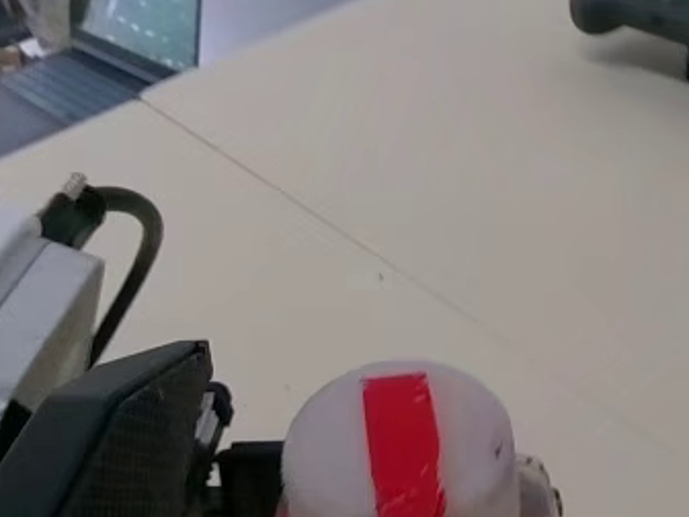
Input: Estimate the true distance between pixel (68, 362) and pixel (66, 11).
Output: 113.2 centimeters
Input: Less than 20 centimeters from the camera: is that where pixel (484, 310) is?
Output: no
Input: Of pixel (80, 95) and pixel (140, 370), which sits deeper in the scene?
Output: pixel (80, 95)
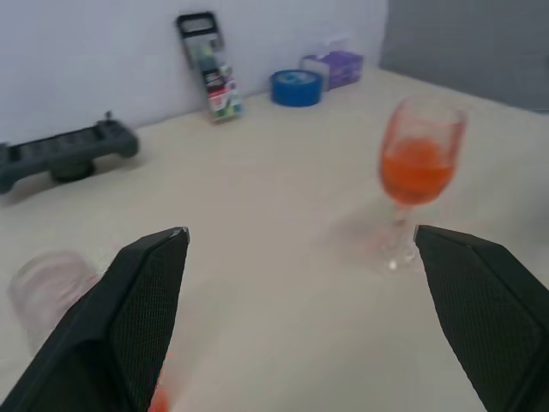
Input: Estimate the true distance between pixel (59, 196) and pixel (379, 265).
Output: 44.0 centimeters
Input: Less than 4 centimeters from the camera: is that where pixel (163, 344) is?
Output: no
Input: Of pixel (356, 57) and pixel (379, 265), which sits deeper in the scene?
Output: pixel (356, 57)
